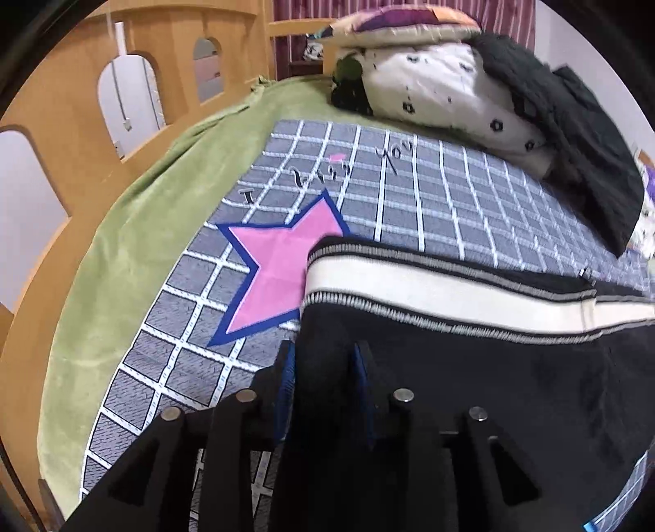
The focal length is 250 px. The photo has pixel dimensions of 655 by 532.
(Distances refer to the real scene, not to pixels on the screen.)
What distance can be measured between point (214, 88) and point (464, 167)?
563 millimetres

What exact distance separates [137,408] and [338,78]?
0.664 m

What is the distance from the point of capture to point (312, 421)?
0.116m

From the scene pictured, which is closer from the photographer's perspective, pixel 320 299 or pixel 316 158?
pixel 320 299

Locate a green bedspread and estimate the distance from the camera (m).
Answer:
(135, 254), 0.217 m

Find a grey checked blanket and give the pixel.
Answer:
(450, 197)

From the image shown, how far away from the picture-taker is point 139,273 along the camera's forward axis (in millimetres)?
203

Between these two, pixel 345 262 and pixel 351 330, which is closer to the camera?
pixel 351 330

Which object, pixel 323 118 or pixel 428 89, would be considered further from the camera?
pixel 323 118

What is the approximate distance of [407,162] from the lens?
313mm

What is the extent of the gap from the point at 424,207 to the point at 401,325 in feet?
0.567

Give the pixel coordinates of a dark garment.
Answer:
[573, 135]

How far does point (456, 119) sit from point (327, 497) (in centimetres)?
52.9

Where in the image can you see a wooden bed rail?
(74, 156)

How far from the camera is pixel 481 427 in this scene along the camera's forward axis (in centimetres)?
5.8

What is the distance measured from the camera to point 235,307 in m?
0.186

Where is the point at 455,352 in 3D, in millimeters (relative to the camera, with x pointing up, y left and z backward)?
(-44, -85, -143)

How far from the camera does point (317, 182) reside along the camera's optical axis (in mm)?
283

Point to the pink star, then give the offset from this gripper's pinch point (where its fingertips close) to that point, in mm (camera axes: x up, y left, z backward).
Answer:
(278, 270), offset (46, 37, -77)

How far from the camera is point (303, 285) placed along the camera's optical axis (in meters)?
0.200

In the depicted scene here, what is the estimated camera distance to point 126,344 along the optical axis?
156mm

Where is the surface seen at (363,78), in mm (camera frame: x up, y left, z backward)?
(413, -80, -377)
